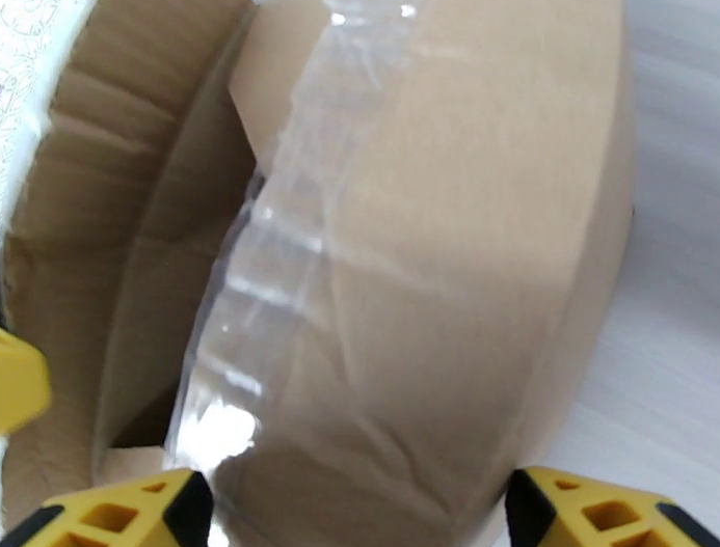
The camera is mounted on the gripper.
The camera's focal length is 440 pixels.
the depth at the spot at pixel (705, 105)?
Depth: 16.9 centimetres.
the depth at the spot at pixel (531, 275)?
Depth: 7.2 centimetres.
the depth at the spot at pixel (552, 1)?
Depth: 7.3 centimetres.
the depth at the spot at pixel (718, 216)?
Depth: 16.2 centimetres.
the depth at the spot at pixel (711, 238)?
Depth: 16.3 centimetres.
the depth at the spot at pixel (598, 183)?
Depth: 6.9 centimetres.
